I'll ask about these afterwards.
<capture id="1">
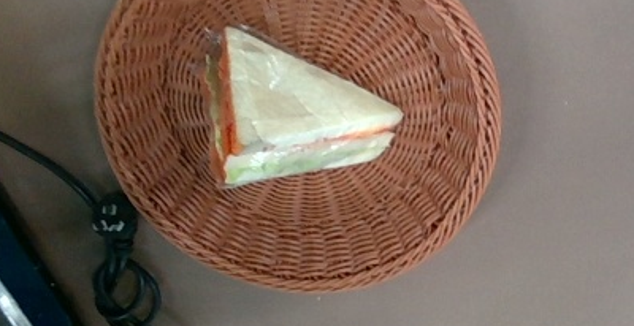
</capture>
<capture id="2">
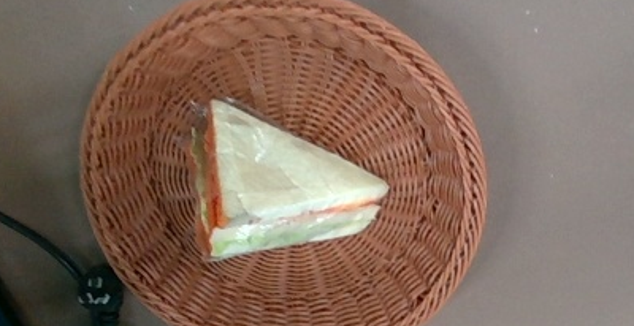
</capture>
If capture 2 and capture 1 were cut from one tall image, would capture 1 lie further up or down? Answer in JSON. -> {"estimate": "down"}
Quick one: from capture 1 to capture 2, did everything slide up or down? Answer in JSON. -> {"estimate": "down"}
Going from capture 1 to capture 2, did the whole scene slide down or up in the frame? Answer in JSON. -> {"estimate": "down"}
